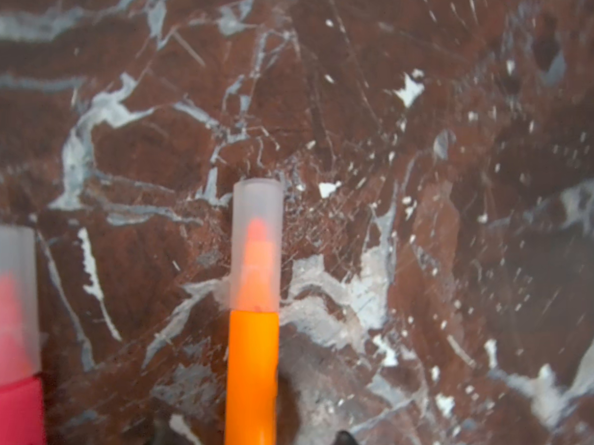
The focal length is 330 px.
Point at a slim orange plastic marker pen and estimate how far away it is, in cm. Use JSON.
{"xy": [257, 194], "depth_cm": 9.9}
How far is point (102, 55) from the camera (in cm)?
9.8
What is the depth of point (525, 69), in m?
0.139
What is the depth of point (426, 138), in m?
0.125
